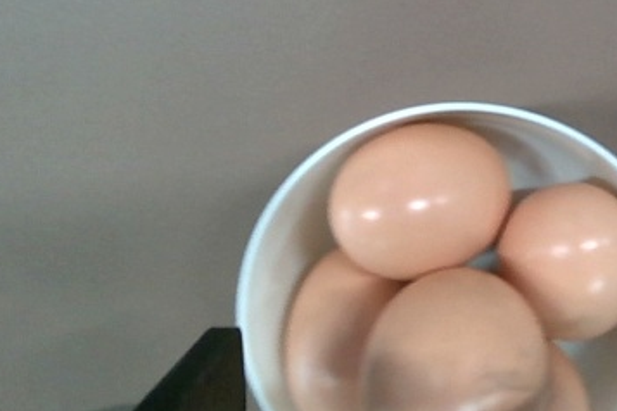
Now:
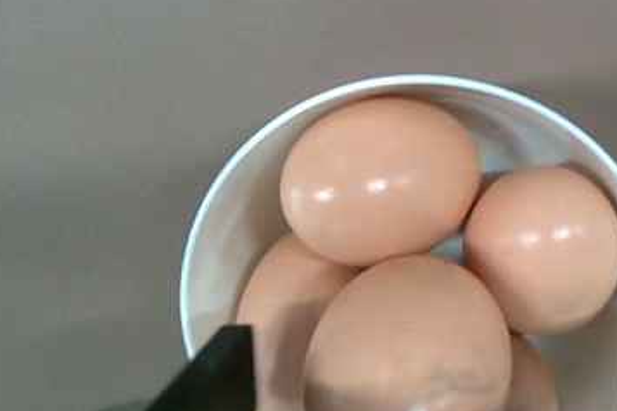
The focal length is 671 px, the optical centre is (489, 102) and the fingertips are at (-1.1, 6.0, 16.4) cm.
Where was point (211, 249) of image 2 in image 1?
[264, 267]
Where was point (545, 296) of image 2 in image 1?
[576, 302]
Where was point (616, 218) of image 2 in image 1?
out of view
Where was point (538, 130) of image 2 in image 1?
[562, 149]
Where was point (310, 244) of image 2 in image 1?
[358, 261]
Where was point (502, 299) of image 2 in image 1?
[537, 306]
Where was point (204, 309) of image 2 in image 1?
[258, 323]
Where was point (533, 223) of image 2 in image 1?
[562, 236]
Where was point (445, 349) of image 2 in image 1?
[490, 352]
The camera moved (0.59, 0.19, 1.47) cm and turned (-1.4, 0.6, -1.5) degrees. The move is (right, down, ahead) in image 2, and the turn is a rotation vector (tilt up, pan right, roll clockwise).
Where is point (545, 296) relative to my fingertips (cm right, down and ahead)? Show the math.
In image 1: (576, 302)
Lens distortion: small
With the camera's turn undone = (576, 302) rotated by (1.4, -0.6, 1.5) degrees = (563, 286)
Parallax in x = 563 − 545 = 18 px
Pixels from centre = 563 − 489 = 74 px
Depth = (focal length × move right − pixels from centre × move ahead) ÷ parallax = (671 × 0.59 − 74 × 1.47) ÷ 18 = (395.89 − 108.78) ÷ 18 = 287.11 ÷ 18 = 16.0 cm
Right of the camera = (x − centre x) × depth ÷ focal length = (545 − 489) × 16.0 ÷ 671 = 1.3 cm
Down from the camera = (y − centre y) × depth ÷ focal length = (296 − 102) × 16.0 ÷ 671 = 4.6 cm
Offset = (right, down, depth) − fingertips = (1.3, 4.6, 16.0) − (-1.1, 6.0, 16.4) = (2.4, -1.4, -0.4) cm
If I closed now, would that point be between the fingertips? maybe
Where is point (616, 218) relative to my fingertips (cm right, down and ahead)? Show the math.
In image 1: out of view, so can't triangulate
Estimated depth ≈ 17.0 cm
Right of the camera = (x − centre x) × depth ÷ focal length = (616 − 489) × 17.0 ÷ 671 = 3.2 cm
Down from the camera = (y − centre y) × depth ÷ focal length = (218 − 102) × 17.0 ÷ 671 = 2.9 cm
Offset = (right, down, depth) − fingertips = (3.2, 2.9, 17.0) − (-1.1, 6.0, 16.4) = (4.3, -3.1, 0.6) cm
If I closed now, would that point be between the fingertips? no
